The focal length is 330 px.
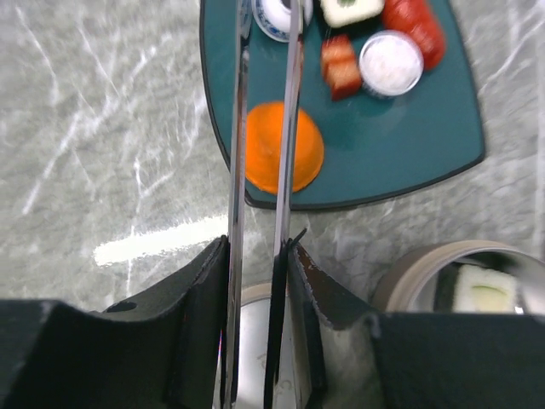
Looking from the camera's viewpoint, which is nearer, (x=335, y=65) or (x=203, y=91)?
(x=335, y=65)

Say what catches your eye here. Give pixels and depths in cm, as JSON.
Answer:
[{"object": "orange ball", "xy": [305, 158], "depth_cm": 20.6}, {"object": "teal plate", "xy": [409, 146], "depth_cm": 23.2}, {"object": "round white roll", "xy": [274, 15], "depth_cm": 22.1}]

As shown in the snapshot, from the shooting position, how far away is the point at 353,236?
0.238 metres

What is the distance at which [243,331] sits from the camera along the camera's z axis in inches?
8.68

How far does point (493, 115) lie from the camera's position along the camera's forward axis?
9.88 inches

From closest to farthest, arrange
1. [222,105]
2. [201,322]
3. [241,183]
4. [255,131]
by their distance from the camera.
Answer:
1. [201,322]
2. [241,183]
3. [255,131]
4. [222,105]

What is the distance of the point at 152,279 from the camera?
23.1 centimetres

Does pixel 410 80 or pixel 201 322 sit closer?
pixel 201 322

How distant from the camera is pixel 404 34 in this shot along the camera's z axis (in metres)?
0.223

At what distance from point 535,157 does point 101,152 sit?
1.056 ft

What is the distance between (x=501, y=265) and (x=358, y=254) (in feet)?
0.289

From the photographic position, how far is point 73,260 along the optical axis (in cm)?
23.2

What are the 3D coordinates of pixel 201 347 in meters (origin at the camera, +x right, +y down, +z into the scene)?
(-0.018, 0.036, 0.084)

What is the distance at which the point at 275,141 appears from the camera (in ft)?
0.665

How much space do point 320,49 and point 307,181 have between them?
0.090 metres

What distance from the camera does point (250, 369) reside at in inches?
8.59

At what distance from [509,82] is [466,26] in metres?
0.055

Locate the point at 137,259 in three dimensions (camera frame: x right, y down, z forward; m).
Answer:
(-0.094, 0.037, 0.233)
